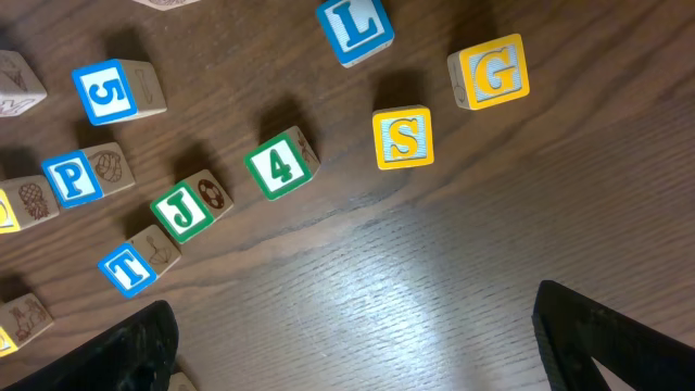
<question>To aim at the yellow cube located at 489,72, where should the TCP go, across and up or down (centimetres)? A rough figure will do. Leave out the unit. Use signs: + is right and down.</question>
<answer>[+7, -5]</answer>
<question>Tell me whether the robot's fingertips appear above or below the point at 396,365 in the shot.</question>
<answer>above</answer>
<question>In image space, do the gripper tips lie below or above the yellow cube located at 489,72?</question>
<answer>below</answer>
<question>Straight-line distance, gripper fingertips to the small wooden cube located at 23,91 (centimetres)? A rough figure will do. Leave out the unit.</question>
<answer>24</answer>
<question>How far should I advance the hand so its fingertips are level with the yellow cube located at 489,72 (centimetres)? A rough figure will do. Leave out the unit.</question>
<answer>11</answer>
